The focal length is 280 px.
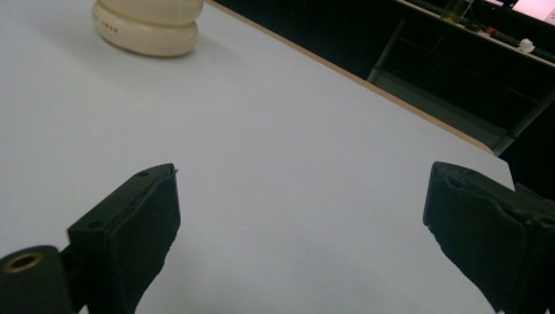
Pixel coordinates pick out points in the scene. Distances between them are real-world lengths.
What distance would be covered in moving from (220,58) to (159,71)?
92 mm

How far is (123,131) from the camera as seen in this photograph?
0.20 meters

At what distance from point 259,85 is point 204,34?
13.9 centimetres

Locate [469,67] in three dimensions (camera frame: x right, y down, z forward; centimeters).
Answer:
(103.5, -48.6, 151.0)

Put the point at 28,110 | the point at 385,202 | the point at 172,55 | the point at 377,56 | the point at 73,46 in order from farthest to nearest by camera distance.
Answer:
the point at 377,56 → the point at 172,55 → the point at 73,46 → the point at 385,202 → the point at 28,110

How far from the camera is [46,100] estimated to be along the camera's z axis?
0.637 ft

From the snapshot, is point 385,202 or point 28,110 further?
point 385,202

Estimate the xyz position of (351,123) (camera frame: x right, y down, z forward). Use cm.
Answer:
(8.4, -3.8, 31.8)

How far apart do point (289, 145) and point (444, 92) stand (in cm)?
170.6

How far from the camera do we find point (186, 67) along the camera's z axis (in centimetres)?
29.6

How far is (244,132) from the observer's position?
23.9cm

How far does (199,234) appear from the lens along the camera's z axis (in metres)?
0.15

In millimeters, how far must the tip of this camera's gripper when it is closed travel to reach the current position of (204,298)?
72

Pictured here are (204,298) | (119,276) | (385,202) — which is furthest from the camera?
(385,202)

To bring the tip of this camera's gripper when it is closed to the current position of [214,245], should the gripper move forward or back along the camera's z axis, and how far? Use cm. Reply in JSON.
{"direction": "forward", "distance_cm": 3.9}

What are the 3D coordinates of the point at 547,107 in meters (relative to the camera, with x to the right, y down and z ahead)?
(1.250, -0.230, 1.300)

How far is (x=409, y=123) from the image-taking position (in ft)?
1.22

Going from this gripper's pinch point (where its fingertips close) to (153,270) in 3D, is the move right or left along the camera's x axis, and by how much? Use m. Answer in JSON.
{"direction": "left", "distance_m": 0.041}

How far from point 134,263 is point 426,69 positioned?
1.84 metres

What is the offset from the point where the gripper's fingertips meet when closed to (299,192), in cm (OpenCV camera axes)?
(0.7, 1.7, 9.1)

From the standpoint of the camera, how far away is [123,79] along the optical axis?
0.24m

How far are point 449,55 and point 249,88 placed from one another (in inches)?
64.07

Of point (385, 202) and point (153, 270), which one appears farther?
point (385, 202)

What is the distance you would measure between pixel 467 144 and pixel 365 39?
62.87 inches

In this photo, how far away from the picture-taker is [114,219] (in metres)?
0.06

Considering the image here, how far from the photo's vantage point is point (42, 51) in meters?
0.24

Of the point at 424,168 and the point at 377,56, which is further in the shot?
the point at 377,56
